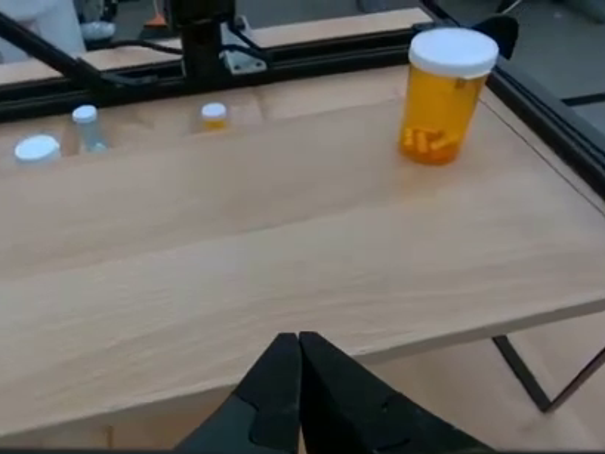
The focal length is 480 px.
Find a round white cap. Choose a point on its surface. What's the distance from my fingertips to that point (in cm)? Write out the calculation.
Where the fingertips would meet: pixel (294, 349), depth: about 10.9 cm
Round white cap: pixel (451, 52), depth: about 24.7 cm
Forward = object depth - fingertip depth = 24.7 - 10.9 = 13.8 cm
Right of the fingertips: about 9.6 cm
Down from the fingertips: about -13.0 cm
Total distance = sqrt(forward^2 + right^2 + down^2) = sqrt(13.8^2 + 9.6^2 + (-13.0)^2) = 21.3 cm
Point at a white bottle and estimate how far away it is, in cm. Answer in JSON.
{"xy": [85, 113], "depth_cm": 53.0}
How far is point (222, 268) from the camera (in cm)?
24.5
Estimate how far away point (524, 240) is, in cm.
24.4
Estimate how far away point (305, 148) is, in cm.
30.9
